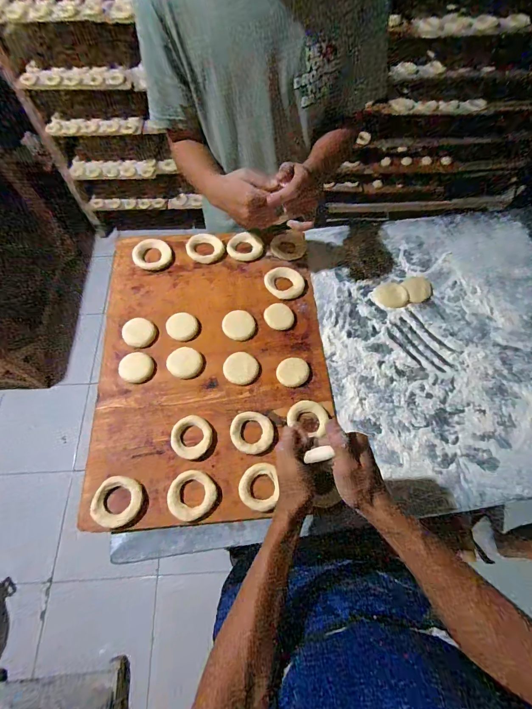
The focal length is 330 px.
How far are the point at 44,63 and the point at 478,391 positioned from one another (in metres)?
1.954

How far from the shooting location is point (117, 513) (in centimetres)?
50.6

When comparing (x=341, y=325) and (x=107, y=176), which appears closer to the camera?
(x=341, y=325)

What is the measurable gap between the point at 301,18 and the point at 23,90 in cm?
145.3

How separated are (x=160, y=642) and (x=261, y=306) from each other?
1.305m

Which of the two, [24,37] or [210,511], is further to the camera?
[24,37]

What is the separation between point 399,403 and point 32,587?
1.526 meters

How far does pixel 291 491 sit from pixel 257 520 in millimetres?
114

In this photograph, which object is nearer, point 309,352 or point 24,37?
point 309,352

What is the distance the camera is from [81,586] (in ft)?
4.453

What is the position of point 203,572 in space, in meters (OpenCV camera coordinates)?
(-0.256, 0.886, 1.327)

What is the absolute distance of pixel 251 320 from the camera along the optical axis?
0.660m

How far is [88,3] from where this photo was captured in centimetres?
120.2

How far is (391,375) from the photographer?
2.043ft

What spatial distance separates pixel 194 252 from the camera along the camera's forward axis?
0.735 meters

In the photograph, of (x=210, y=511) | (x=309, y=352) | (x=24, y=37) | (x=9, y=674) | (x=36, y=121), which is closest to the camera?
(x=210, y=511)

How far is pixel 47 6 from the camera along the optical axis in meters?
1.195

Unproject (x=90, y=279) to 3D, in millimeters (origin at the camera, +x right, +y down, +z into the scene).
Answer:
(-1000, -429, 1860)

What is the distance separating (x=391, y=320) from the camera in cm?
67.2

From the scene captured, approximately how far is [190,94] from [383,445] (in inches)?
29.17

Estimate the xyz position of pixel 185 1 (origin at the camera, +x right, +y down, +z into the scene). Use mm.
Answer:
(-129, -567, 524)

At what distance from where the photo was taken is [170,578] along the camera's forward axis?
1.264m

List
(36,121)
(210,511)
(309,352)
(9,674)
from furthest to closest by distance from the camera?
1. (36,121)
2. (9,674)
3. (309,352)
4. (210,511)
